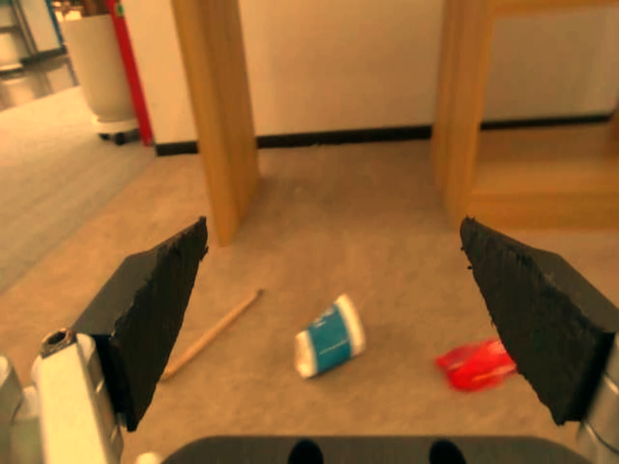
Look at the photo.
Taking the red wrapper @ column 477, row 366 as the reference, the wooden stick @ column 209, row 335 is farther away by 12.2cm.
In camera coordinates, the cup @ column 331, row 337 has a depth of 57.1cm.
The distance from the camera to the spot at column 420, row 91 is 131.1cm.
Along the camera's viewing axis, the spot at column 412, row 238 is 85.4cm out.
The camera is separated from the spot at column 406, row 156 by 125.6cm.
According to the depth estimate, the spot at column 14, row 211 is 122.1cm from the camera.
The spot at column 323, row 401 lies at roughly 54.1cm from the camera.
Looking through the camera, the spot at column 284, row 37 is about 129.9cm away.
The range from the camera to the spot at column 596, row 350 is 7.1cm.
